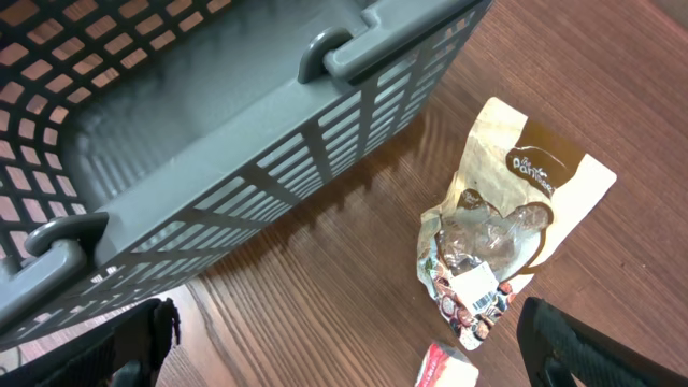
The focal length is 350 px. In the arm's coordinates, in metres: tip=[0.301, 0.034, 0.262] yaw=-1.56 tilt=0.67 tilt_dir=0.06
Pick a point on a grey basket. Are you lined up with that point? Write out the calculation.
Grey basket: pixel (232, 100)
Where the gripper would land if lowered vertically: (353, 282)
Gap right in the picture ≈ -0.132 m
Gap up in the picture ≈ 0.192 m
Picture right, in the arm's axes = (cos(yaw), sin(yaw)) = (cos(-1.56), sin(-1.56)) = (0.011, -1.000)
Picture up, in the arm's axes = (-sin(yaw), cos(yaw)) = (1.000, 0.011)
Move = gap right × picture right + gap up × picture up = -0.132 × (0.011, -1.000) + 0.192 × (1.000, 0.011) = (0.191, 0.134) m
Goal = tip + move = (0.301, 0.034) + (0.191, 0.134) = (0.492, 0.168) m
Length of the move = √(0.191² + 0.134²) = 0.233 m
Lined up (within 0.02 m)? 0.233 ≥ 0.02, so no
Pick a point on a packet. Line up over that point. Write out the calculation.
Packet: pixel (529, 186)
Where the gripper would land if lowered vertically: (353, 282)
Gap right in the picture ≈ 0.170 m
Gap up in the picture ≈ 0.093 m
Picture right, in the arm's axes = (cos(yaw), sin(yaw)) = (cos(-1.56), sin(-1.56)) = (0.011, -1.000)
Picture up, in the arm's axes = (-sin(yaw), cos(yaw)) = (1.000, 0.011)
Move = gap right × picture right + gap up × picture up = 0.170 × (0.011, -1.000) + 0.093 × (1.000, 0.011) = (0.095, -0.169) m
Goal = tip + move = (0.301, 0.034) + (0.095, -0.169) = (0.396, -0.135) m
Length of the move = √(0.095² + (-0.169)²) = 0.194 m
Already lined up (within 0.02 m)? 0.194 ≥ 0.02, so no
